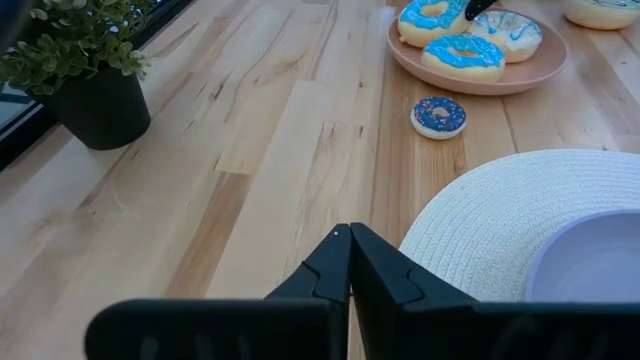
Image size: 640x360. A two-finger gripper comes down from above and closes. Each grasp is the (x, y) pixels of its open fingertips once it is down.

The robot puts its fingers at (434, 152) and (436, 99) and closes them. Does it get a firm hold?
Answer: Yes

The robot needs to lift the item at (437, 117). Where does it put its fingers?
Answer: [[399, 115], [475, 132]]

